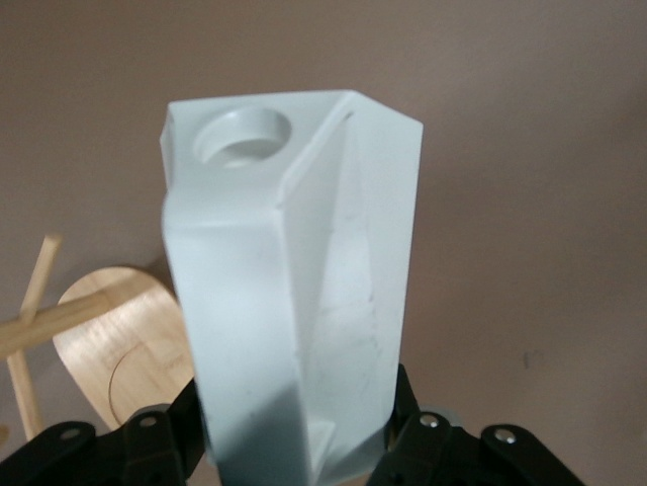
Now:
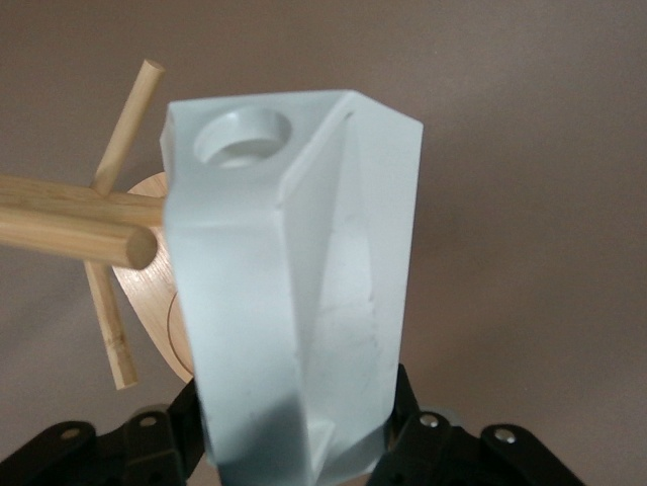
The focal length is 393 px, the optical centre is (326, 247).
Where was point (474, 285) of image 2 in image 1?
hidden
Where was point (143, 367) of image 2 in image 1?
hidden
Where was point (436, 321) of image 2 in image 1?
hidden
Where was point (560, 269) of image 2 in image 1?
[443, 318]
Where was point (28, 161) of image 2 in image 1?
out of view
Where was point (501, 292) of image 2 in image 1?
hidden
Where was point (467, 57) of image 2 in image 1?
hidden
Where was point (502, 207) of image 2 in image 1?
hidden
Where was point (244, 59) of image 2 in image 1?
[158, 170]
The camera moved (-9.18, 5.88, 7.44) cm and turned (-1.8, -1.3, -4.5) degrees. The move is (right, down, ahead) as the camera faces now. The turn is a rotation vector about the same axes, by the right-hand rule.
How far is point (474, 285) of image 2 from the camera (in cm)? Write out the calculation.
In image 1: hidden, so can't triangulate
Estimated depth ≈ 38.5 cm
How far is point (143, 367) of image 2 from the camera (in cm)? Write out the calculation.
In image 1: hidden, so can't triangulate
Estimated depth ≈ 36.2 cm
